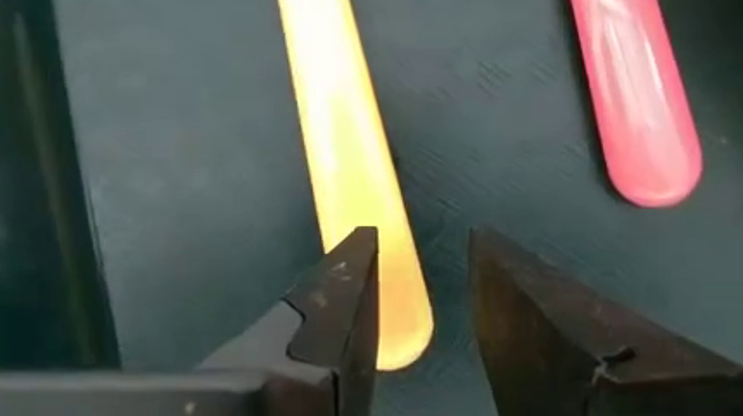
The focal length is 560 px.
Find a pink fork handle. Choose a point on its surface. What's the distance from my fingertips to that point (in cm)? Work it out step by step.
Where the fingertips would meet: at (424, 253), depth ≈ 11.0 cm
Pink fork handle: at (641, 113), depth ≈ 12.2 cm
Ahead = object depth - fingertip depth = 12.2 - 11.0 = 1.2 cm
Right of the fingertips ≈ 4.9 cm
Down from the fingertips ≈ -2.8 cm
Straight-line distance = sqrt(ahead^2 + right^2 + down^2) = sqrt(1.2^2 + 4.9^2 + (-2.8)^2) = 5.8 cm
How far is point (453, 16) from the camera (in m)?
0.129
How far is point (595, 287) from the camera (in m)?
0.128
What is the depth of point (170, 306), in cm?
12.5
